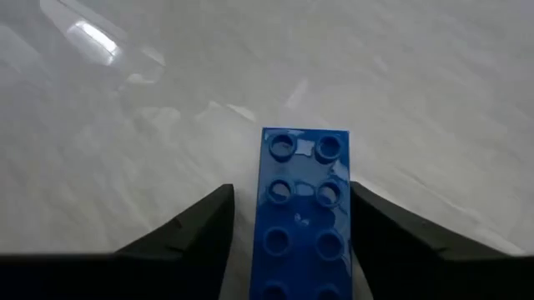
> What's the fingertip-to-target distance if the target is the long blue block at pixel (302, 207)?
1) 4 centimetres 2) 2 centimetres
2
